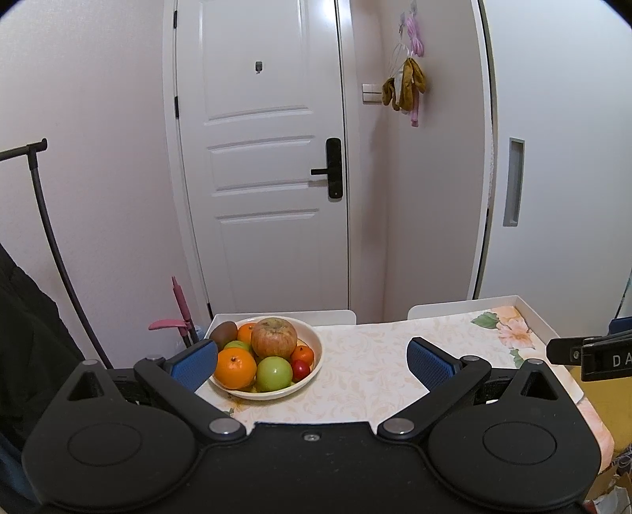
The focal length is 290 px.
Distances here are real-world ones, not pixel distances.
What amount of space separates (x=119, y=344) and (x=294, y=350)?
28.89 inches

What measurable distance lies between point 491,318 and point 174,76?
1.547 meters

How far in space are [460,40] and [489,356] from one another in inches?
26.42

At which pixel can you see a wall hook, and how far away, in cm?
[402, 29], 70.4 cm

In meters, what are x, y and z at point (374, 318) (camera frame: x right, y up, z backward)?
(0.350, -0.251, -1.625)

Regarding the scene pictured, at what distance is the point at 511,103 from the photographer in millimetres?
439

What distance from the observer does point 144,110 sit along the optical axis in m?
0.944

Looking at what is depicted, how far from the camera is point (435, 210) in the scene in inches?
31.48

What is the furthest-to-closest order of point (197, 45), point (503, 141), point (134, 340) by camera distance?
point (197, 45) → point (134, 340) → point (503, 141)

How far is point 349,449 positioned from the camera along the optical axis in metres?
0.054

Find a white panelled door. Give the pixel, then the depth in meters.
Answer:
[263, 190], 1.316 meters

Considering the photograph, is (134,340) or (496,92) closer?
(496,92)

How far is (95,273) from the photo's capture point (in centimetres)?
73.2

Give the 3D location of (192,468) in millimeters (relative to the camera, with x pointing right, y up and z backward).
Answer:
(-24, -39, -46)

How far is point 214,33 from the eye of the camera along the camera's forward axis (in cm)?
97.4

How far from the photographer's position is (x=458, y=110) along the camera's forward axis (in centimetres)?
55.1

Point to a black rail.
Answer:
(50, 237)

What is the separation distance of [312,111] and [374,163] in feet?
1.202

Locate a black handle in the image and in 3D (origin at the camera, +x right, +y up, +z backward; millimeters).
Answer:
(331, 169), at (84, 466, -1261)

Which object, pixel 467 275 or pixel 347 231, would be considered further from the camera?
pixel 347 231

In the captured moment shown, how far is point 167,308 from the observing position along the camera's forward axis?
121.0 centimetres
